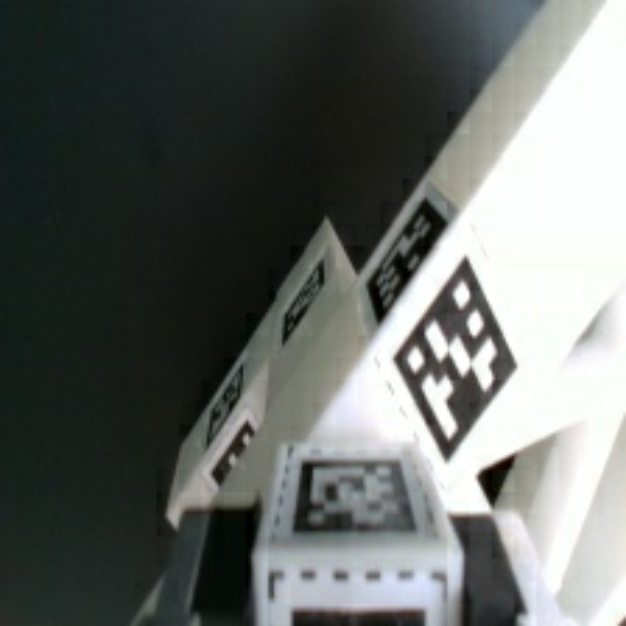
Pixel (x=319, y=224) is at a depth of 196 millimetres.
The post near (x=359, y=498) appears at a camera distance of 72 millimetres.
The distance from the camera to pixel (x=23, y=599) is 221 millimetres.
